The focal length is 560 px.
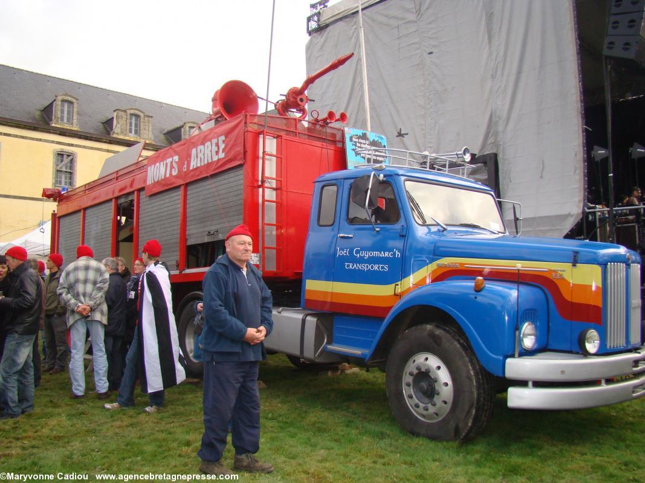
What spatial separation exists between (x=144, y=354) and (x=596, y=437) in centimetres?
439

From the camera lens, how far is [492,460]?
421 cm

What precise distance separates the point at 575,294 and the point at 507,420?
1681mm

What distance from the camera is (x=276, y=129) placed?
700cm

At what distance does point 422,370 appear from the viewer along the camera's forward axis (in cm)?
466

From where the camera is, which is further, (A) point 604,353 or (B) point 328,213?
(B) point 328,213

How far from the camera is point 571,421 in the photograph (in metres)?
5.32

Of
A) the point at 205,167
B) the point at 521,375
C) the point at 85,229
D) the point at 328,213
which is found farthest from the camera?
the point at 85,229

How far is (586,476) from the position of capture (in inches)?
155

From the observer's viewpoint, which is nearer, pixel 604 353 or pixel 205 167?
pixel 604 353

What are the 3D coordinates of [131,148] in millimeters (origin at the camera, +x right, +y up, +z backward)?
(-3699, 1797, -10789)

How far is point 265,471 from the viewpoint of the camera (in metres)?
4.03

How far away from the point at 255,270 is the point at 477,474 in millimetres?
2184

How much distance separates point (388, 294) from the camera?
5320mm

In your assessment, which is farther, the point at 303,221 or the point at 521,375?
the point at 303,221

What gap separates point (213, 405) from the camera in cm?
388

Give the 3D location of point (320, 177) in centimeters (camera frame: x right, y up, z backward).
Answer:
(-2, 73, -633)

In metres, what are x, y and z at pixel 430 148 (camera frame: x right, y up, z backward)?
(2.44, 2.10, -12.62)

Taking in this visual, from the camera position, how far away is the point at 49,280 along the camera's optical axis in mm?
8656

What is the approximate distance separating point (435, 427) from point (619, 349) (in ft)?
5.17

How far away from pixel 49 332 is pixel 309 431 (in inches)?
213

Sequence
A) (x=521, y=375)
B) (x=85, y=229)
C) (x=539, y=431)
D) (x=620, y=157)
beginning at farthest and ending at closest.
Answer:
(x=620, y=157), (x=85, y=229), (x=539, y=431), (x=521, y=375)

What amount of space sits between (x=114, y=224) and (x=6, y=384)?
4399 mm
